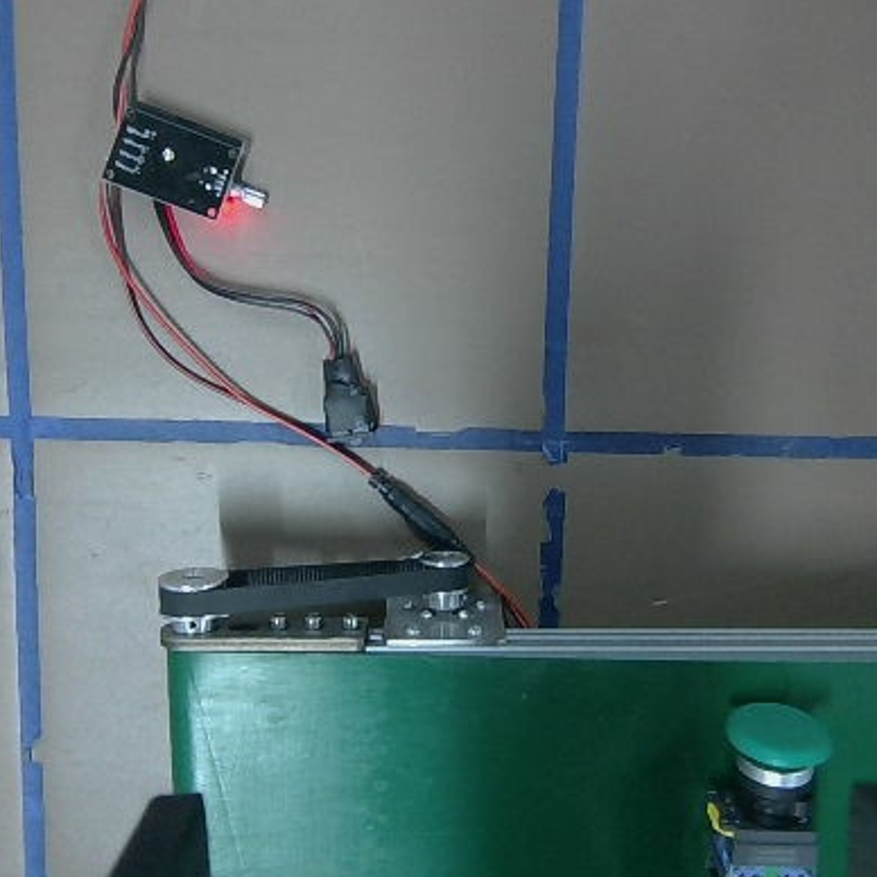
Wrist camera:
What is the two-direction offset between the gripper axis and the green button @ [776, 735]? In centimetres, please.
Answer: Right by 11.8cm; down by 8.7cm.
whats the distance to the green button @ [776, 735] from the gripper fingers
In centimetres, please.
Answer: Roughly 28.3cm.
